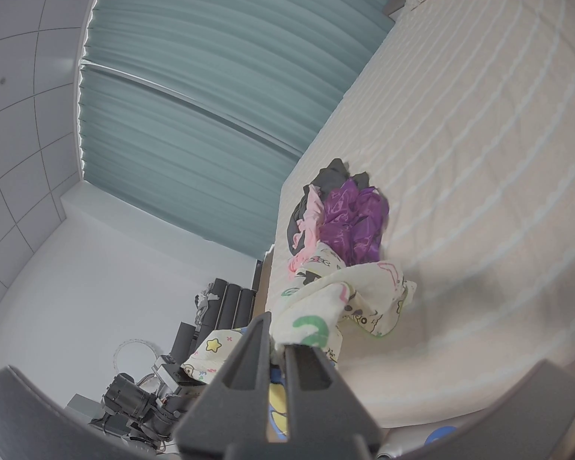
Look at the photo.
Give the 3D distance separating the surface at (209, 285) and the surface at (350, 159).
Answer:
2.21 m
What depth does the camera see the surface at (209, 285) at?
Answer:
2.27 m
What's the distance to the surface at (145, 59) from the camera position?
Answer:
0.98 m
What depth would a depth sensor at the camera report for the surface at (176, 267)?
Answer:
2.15 m
